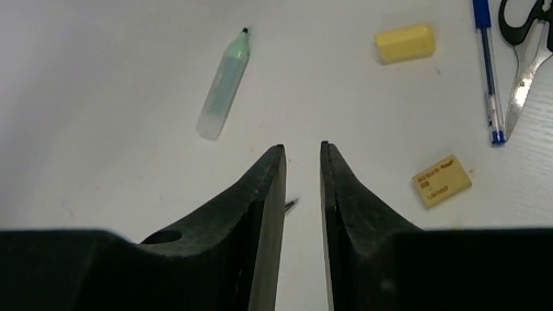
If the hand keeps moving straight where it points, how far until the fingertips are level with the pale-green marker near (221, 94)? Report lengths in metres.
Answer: About 0.167 m
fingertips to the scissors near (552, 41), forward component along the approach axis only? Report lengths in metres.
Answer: About 0.129 m
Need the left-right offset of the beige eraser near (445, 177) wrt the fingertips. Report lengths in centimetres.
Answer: Right 8.8 cm
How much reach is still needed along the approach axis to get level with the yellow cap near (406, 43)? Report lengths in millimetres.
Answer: About 151 mm
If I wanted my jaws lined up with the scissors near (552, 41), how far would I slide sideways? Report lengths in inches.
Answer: Right 6.3 in
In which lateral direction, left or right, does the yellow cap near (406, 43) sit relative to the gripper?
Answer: Right
